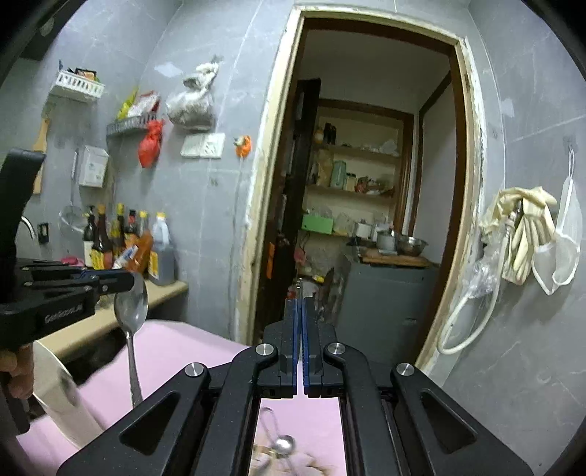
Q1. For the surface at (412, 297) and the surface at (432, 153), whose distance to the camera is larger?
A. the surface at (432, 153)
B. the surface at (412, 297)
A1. A

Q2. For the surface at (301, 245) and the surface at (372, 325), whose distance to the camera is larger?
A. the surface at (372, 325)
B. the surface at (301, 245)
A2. B

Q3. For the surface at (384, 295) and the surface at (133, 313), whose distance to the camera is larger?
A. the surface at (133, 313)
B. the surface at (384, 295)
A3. B

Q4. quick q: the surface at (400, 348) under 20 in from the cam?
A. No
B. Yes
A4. A

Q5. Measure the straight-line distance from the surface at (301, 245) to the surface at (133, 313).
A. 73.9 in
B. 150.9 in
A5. A

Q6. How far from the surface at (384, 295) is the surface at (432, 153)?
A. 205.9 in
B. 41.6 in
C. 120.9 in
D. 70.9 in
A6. B

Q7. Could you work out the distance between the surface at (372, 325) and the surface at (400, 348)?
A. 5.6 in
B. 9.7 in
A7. B

